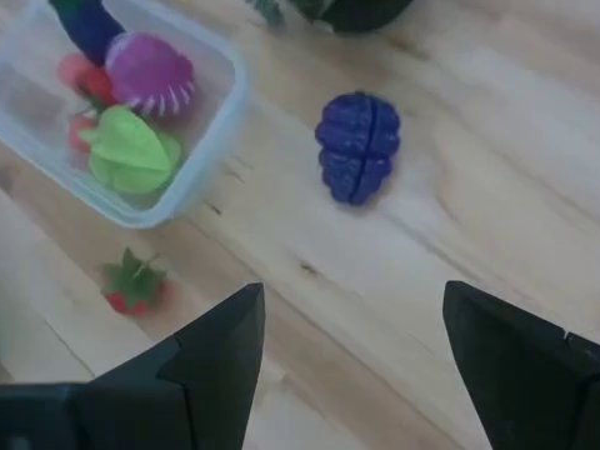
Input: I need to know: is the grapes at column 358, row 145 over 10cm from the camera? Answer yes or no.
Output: Yes
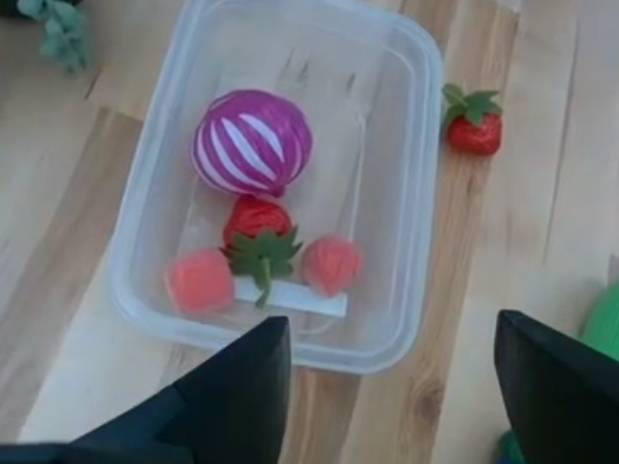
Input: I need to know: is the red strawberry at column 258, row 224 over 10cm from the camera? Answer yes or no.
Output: Yes
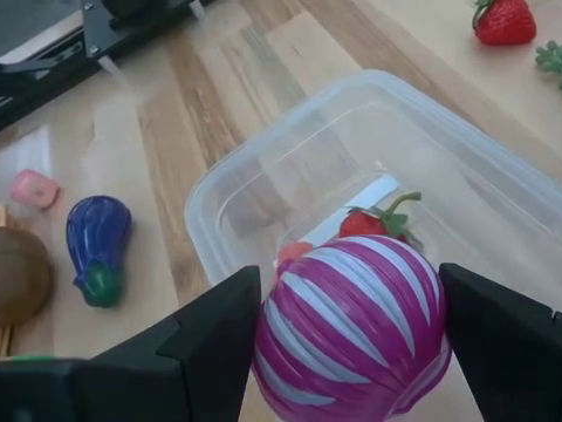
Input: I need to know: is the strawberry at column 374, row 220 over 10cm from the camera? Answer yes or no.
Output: Yes
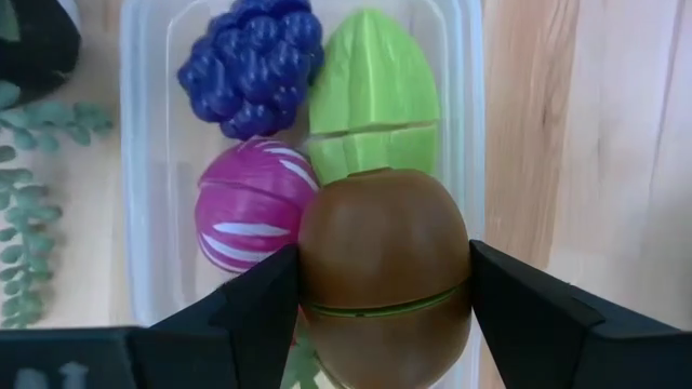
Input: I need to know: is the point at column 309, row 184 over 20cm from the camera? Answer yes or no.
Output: No
